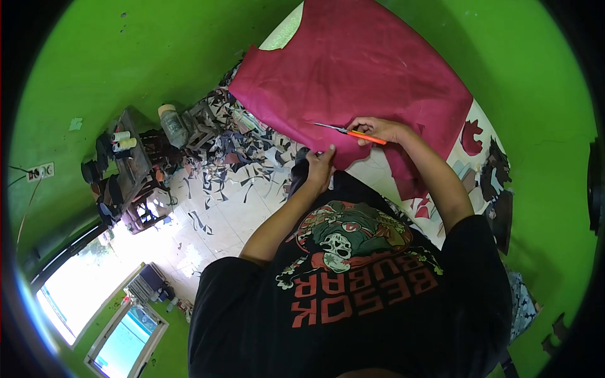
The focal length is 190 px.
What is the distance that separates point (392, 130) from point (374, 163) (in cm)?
19.4

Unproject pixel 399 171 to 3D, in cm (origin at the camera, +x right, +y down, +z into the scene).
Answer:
(31.7, -5.2, 61.7)

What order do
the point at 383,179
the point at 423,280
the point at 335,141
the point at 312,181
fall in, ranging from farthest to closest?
the point at 383,179, the point at 335,141, the point at 312,181, the point at 423,280

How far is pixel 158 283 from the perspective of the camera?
1733 millimetres

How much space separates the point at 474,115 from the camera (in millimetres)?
537

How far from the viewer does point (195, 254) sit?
1685 mm

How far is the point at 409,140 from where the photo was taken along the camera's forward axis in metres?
0.409

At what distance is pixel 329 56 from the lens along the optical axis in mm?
529

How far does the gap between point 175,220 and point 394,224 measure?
1.941 metres

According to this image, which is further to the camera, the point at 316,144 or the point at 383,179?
the point at 383,179

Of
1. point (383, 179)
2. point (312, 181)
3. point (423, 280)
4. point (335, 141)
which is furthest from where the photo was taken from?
point (383, 179)

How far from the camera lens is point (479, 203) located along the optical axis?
0.603 m

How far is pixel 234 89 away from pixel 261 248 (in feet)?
1.683

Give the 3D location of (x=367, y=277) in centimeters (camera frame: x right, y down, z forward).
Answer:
(7.8, 11.8, 22.4)

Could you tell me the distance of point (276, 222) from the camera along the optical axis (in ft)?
1.459

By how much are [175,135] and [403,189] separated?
1.100 m

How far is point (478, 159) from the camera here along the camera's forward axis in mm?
578

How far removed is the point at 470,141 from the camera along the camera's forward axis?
0.565 meters

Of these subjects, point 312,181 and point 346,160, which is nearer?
point 312,181

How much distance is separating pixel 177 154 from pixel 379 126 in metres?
1.373

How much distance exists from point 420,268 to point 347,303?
0.350ft

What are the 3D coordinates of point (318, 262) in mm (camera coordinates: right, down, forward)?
(15, 106, 258)

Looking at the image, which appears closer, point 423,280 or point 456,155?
point 423,280
